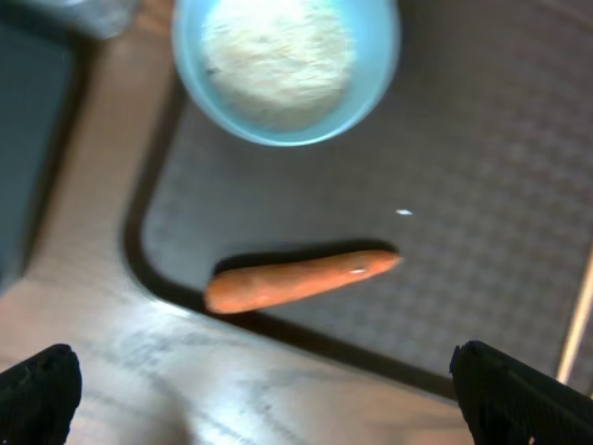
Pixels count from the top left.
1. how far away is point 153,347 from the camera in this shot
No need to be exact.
28 centimetres.
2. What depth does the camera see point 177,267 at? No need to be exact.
27 centimetres.
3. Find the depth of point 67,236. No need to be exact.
26 centimetres.
